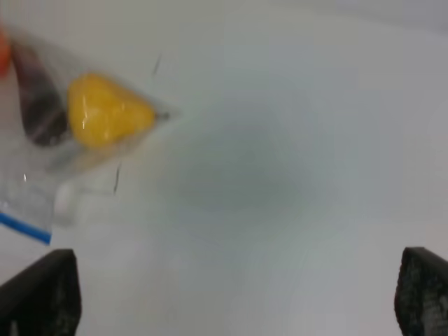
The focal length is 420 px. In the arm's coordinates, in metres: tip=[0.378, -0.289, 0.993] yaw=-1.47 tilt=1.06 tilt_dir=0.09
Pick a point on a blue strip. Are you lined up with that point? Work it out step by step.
Blue strip: pixel (24, 227)
Where the gripper would land if it went straight down: below the image
Error right in the image ≈ -0.198 m
Error up in the image ≈ 0.169 m
Image right, in the arm's axes = (cos(yaw), sin(yaw)) = (cos(-1.47), sin(-1.47)) = (0.101, -0.995)
Image up, in the arm's axes = (-sin(yaw), cos(yaw)) = (0.995, 0.101)
Move = error right × image right + error up × image up = -0.198 × (0.101, -0.995) + 0.169 × (0.995, 0.101) = (0.148, 0.214) m
Goal = tip + move = (0.378, -0.289) + (0.148, 0.214) = (0.526, -0.075) m
Length of the move = √(0.148² + 0.214²) = 0.260 m
Lined up (within 0.02 m)? 0.260 ≥ 0.02, so no
